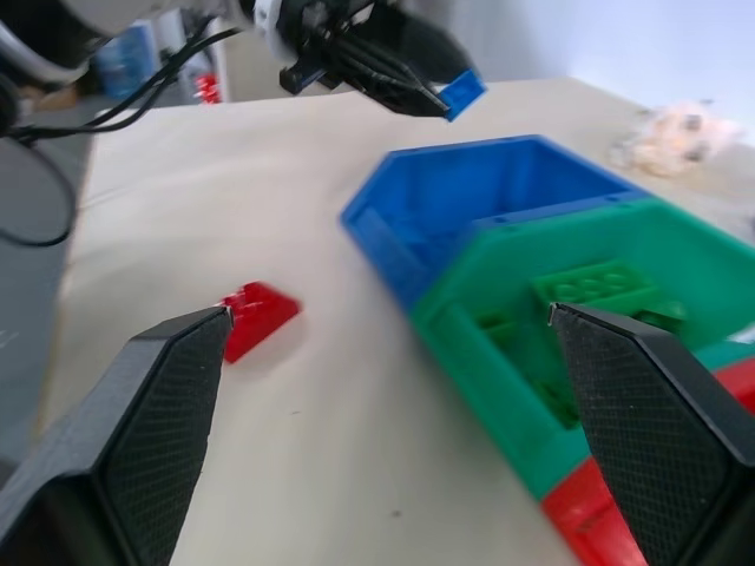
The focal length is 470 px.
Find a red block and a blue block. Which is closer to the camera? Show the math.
Red block: at (261, 307), depth ≈ 28.5 cm
Blue block: at (428, 197), depth ≈ 35.6 cm
Compare the depths: 28.5 < 35.6
Closer to the camera: red block
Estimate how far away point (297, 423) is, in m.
0.239
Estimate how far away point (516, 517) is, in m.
0.203
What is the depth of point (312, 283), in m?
0.330
